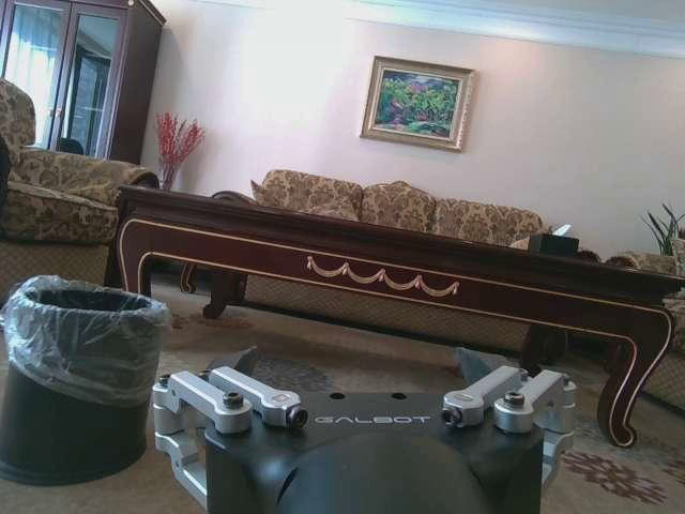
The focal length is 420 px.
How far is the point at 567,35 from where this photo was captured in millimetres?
3197

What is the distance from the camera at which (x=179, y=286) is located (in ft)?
9.19

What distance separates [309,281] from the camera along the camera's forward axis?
1272 mm

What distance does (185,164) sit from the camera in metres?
3.47

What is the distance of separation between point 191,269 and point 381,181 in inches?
63.28

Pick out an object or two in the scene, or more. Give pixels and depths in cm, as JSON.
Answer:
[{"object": "bin", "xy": [75, 365], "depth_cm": 61.1}]

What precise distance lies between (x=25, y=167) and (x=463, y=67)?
9.731 ft

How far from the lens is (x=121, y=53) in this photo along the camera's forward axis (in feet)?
10.09

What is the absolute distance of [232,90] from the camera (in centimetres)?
342.9

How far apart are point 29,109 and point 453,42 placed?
2.88 metres

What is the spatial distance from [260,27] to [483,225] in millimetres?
2381

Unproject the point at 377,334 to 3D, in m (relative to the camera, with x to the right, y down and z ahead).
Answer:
(0.220, 0.417, 2.350)

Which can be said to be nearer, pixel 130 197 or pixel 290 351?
pixel 130 197

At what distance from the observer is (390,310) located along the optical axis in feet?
7.78

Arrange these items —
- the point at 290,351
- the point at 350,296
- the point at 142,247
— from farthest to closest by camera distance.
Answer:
the point at 350,296, the point at 290,351, the point at 142,247

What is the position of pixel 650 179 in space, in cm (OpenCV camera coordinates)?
(236.0, -60.9, 314.7)

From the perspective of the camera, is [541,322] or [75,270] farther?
[75,270]

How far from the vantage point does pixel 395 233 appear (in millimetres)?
1197
